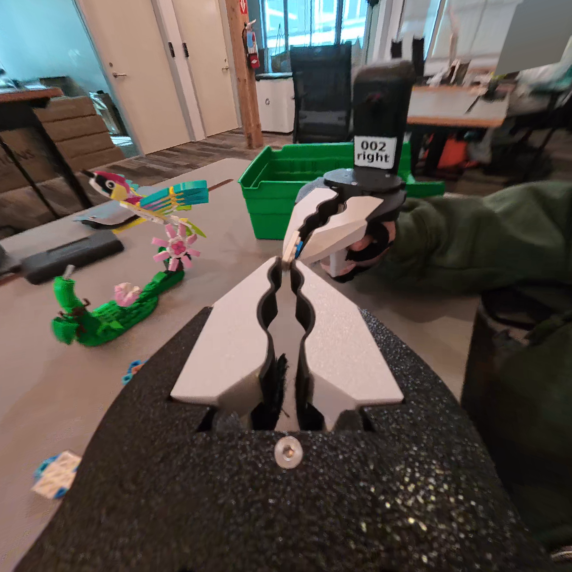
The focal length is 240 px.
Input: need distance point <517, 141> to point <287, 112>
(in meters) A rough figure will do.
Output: Approximately 3.1 m.
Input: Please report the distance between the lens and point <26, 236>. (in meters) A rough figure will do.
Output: Somewhere near 0.5 m.
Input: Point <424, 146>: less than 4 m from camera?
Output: Yes.
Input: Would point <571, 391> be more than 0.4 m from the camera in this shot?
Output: No.
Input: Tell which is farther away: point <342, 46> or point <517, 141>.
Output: Point <517, 141> lies farther out.
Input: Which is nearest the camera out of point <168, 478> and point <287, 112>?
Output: Point <168, 478> is in front.
